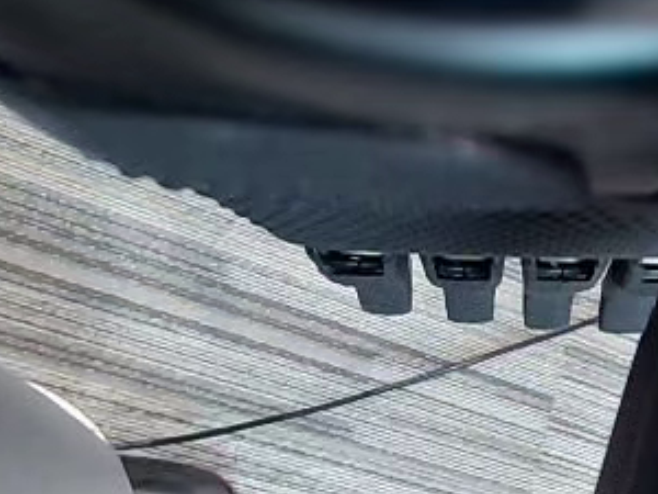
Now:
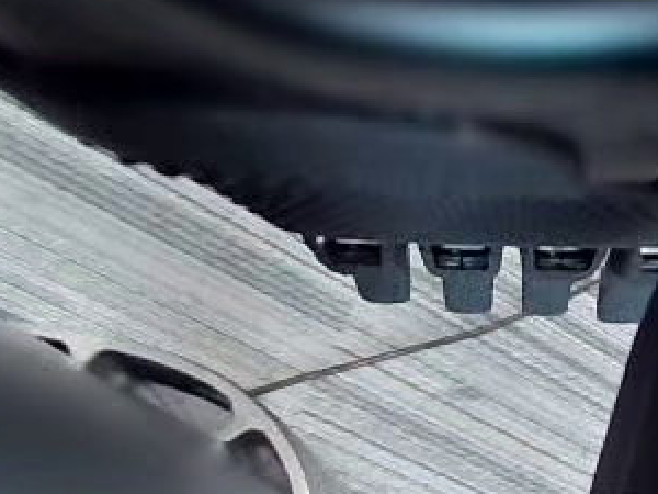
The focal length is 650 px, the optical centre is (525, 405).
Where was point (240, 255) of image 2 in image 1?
hidden
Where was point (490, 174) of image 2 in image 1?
on the gripper
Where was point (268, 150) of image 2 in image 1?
on the gripper
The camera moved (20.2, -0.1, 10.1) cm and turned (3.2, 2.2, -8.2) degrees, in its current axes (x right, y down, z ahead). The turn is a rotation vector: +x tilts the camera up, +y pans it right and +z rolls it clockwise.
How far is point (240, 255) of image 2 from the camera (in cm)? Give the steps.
Match in image 1: hidden, so can't triangulate
Estimated depth ~ 54.0 cm
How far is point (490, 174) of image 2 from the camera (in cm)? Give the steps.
Match in image 1: it moves with the camera, so can't triangulate
Estimated depth ~ 5.8 cm
